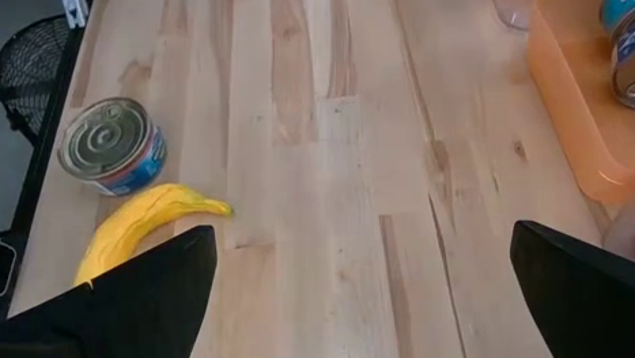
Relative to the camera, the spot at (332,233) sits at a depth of 37 centimeters.
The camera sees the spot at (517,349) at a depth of 30 centimeters.
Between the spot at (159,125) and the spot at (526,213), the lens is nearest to the spot at (526,213).
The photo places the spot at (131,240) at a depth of 37 centimeters.
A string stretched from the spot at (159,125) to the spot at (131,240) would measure 13 centimeters.
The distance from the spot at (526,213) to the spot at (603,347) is 29 centimeters.
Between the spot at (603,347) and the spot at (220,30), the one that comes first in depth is the spot at (603,347).
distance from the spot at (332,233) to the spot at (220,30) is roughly 28 centimeters
